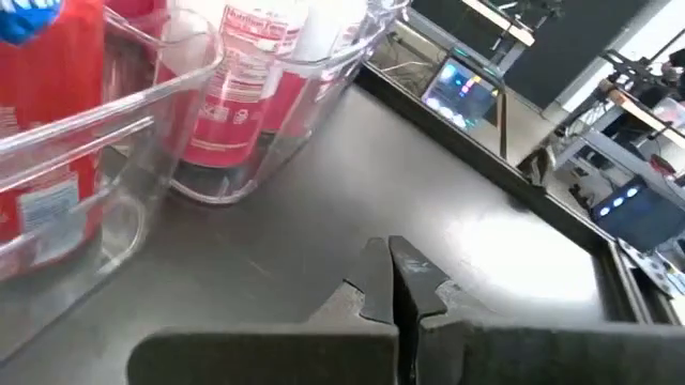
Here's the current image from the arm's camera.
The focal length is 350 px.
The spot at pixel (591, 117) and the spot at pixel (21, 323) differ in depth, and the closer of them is the spot at pixel (21, 323).
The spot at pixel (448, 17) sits 267.1 cm from the camera.
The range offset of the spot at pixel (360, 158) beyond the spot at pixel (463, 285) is 5.5 cm.
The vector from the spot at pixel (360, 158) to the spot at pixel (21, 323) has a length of 24.6 cm.
